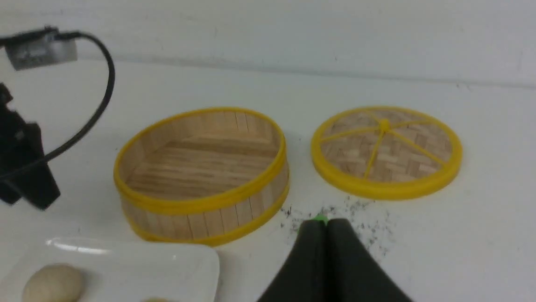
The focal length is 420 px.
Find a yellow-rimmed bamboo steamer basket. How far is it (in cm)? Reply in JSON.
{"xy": [202, 167], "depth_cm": 59.1}
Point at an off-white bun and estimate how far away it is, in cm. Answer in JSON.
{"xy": [54, 284], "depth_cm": 40.6}
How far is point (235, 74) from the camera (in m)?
0.938
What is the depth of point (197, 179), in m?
0.566
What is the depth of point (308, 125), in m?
0.732
